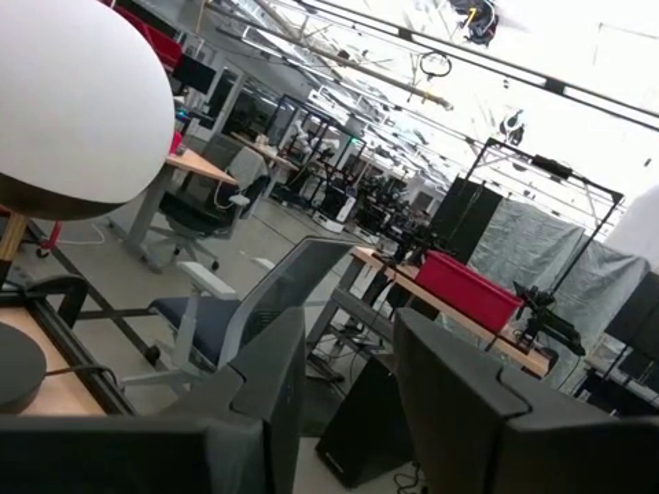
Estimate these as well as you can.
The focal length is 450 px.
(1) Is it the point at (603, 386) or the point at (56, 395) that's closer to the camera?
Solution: point at (56, 395)
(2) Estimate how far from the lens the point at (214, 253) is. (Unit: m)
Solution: 3.64
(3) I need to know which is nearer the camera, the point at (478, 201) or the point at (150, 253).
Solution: point at (150, 253)
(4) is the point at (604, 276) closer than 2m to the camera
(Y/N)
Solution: N.
